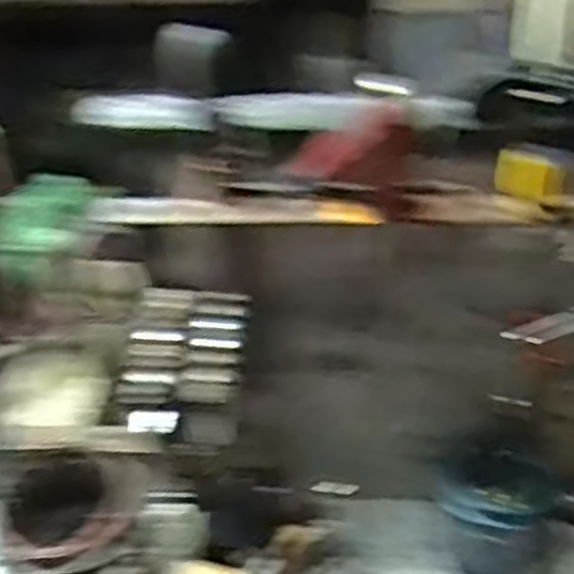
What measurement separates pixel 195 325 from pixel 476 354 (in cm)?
22.2

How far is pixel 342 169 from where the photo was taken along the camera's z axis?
0.564 m

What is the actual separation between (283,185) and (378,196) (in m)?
0.065

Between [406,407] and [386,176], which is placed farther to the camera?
[406,407]

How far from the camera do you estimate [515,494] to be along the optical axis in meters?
0.753

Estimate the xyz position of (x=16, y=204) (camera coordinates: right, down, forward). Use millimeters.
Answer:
(-304, -91, 997)

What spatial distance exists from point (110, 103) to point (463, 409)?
370mm

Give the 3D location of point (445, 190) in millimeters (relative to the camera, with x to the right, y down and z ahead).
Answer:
(102, -61, 555)

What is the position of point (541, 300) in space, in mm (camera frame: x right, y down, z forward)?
(188, 10, 628)

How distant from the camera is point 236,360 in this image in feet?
1.927

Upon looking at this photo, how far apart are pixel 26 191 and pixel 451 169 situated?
0.618m

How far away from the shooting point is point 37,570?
0.656 meters

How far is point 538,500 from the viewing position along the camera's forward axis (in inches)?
29.04

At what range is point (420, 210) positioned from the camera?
554 mm

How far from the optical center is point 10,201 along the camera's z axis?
1003mm

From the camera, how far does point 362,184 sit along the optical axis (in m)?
0.560

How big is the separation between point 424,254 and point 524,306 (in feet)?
0.284

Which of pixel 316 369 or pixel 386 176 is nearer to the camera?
pixel 386 176

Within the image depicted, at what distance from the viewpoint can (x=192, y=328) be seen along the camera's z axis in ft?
2.030

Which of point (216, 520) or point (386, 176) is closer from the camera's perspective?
point (386, 176)

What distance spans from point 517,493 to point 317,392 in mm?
205
